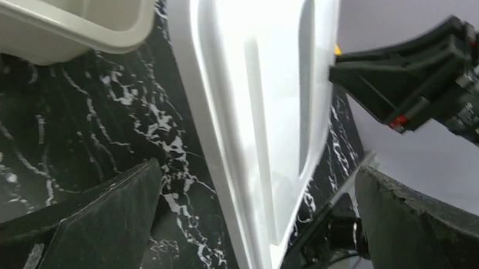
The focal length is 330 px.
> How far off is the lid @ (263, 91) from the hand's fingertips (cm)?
4 centimeters
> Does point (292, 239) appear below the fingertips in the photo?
yes
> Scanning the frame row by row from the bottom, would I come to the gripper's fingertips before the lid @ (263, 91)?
yes
